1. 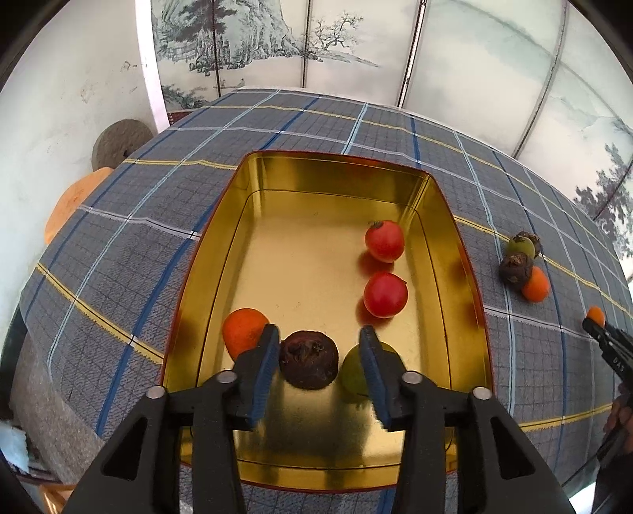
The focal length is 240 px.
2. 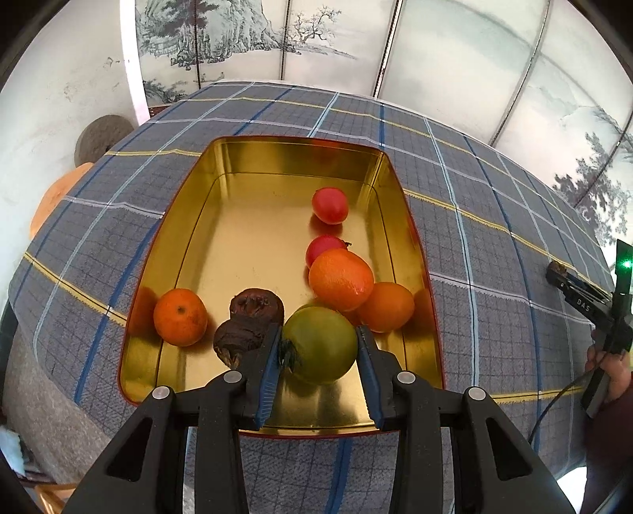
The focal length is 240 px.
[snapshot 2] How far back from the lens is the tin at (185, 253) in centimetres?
18.3
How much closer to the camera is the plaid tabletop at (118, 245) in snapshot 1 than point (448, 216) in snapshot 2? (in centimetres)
6.3
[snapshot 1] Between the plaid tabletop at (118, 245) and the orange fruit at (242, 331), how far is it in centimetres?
18.4
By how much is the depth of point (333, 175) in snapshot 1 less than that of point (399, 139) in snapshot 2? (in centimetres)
12.7
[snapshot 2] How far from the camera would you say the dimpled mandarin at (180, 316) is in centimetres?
12.8
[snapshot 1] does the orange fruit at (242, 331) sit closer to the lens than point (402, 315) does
yes
